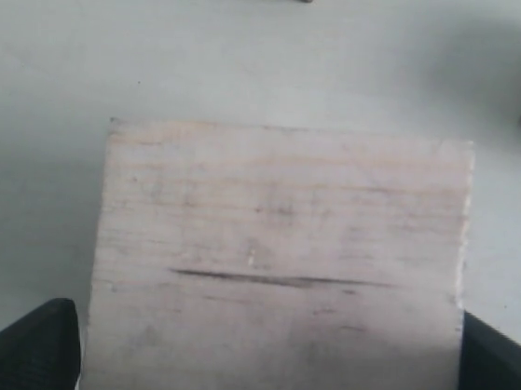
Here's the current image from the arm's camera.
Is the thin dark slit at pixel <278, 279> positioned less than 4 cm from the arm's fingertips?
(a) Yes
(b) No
a
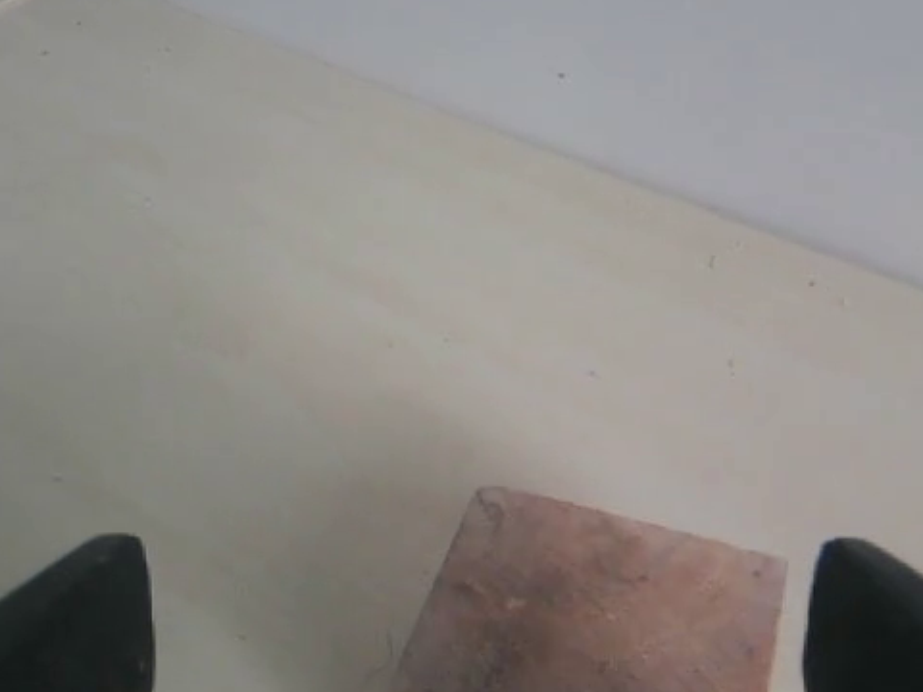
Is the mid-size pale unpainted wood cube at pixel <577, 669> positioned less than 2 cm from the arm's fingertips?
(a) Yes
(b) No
b
